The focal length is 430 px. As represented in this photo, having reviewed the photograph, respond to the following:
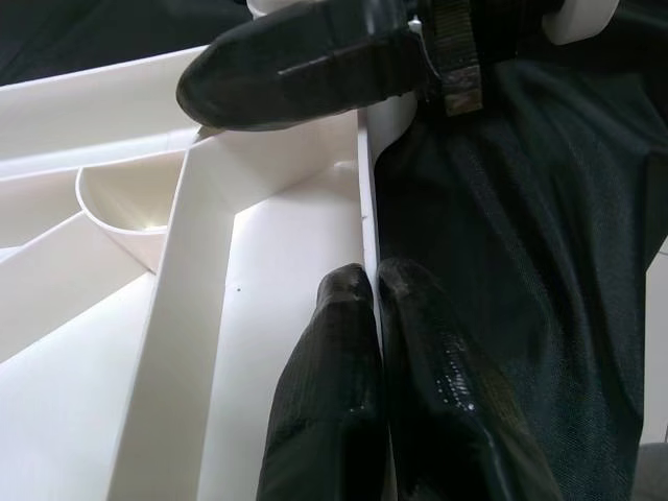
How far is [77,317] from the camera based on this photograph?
0.153 meters

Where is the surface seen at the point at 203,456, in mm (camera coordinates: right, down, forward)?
(-36, 55, 112)

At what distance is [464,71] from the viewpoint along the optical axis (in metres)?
0.097

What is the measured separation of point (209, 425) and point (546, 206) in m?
0.122

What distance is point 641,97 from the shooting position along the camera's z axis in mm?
157

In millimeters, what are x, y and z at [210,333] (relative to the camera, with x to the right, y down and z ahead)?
(-39, 26, 130)

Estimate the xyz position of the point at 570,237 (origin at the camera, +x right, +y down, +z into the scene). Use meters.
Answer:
(0.072, -0.003, 0.130)

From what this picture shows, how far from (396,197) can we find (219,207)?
0.205 ft

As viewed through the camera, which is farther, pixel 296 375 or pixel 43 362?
pixel 43 362

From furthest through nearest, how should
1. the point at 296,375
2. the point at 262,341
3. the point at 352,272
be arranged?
the point at 262,341
the point at 352,272
the point at 296,375

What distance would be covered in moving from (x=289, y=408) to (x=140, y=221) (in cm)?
12.5

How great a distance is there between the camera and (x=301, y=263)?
0.144m

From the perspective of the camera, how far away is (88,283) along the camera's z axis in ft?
0.482

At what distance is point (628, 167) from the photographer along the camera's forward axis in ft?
0.459

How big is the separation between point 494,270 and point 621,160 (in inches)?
2.43

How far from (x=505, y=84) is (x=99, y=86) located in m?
0.156

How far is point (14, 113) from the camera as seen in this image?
164 millimetres

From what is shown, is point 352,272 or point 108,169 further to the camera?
point 108,169

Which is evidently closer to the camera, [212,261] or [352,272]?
[352,272]

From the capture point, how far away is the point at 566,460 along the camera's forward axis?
0.102m

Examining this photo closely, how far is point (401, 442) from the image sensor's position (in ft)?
0.216

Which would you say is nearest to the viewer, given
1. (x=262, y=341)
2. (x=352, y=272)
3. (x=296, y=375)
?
(x=296, y=375)

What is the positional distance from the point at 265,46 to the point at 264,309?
0.254 ft
